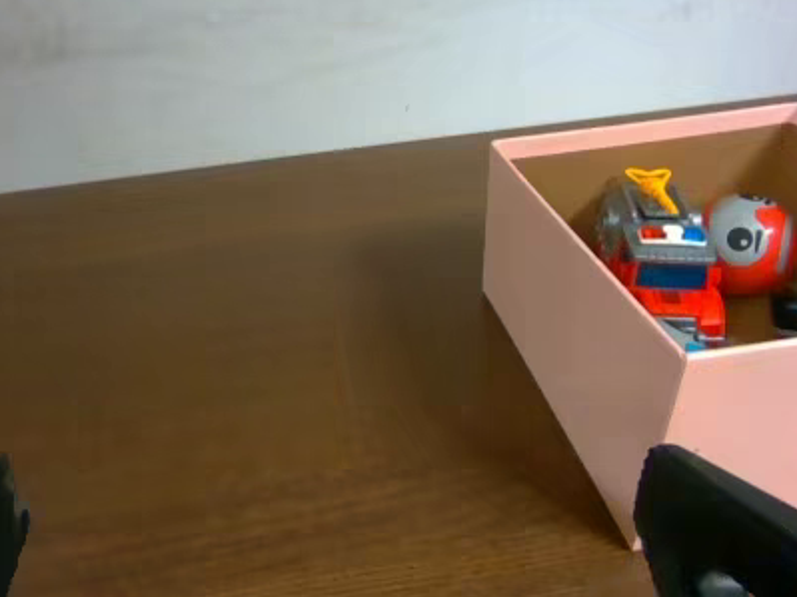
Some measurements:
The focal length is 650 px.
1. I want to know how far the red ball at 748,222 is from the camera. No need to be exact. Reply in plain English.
Somewhere near 357 millimeters.
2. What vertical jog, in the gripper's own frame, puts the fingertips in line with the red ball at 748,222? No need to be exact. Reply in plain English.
Move 69 millimeters down.
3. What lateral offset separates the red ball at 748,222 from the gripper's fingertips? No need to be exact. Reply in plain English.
Estimate: 229 millimeters right.
